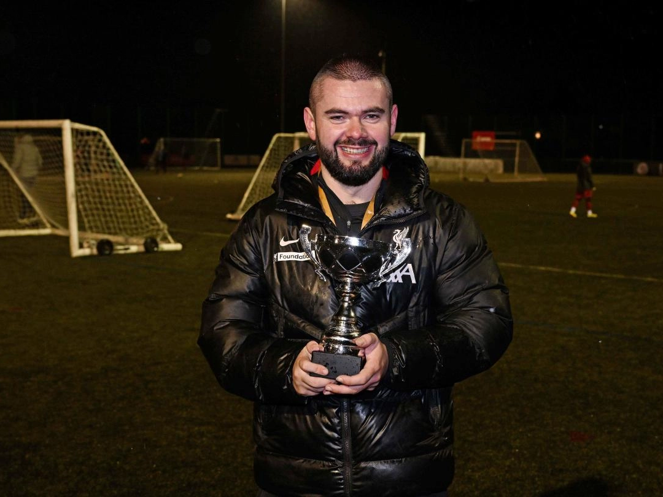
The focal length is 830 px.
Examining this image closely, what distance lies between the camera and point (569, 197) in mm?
25525

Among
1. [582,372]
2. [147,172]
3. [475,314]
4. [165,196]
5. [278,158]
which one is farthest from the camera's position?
[147,172]

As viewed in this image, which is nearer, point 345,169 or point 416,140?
point 345,169

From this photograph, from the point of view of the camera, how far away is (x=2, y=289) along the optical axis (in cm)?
934

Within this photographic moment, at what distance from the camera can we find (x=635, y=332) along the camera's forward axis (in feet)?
24.0

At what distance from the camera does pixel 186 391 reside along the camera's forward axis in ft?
18.5

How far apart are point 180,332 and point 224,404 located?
2.05m

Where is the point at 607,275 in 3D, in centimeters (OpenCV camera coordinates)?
(351, 34, 1046)

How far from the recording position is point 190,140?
155ft

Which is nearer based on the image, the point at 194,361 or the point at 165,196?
the point at 194,361

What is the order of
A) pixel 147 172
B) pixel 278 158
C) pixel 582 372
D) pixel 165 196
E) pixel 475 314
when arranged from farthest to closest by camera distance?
pixel 147 172 > pixel 165 196 > pixel 278 158 > pixel 582 372 > pixel 475 314

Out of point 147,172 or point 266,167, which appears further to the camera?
point 147,172

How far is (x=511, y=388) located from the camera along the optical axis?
5.69 metres

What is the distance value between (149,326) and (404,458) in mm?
5590

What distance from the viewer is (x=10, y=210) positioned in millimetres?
19113

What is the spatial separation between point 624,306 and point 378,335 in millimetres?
6974

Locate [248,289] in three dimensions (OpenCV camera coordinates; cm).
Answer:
(-23, 11, 227)

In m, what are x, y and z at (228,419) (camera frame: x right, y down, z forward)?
(-0.63, 1.05, 5.09)

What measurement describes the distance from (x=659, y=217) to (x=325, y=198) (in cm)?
1798

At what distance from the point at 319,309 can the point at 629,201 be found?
23379 millimetres

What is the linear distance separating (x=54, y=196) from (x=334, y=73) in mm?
18246

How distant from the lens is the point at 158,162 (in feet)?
135

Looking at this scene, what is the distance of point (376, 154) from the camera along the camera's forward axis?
2213 millimetres
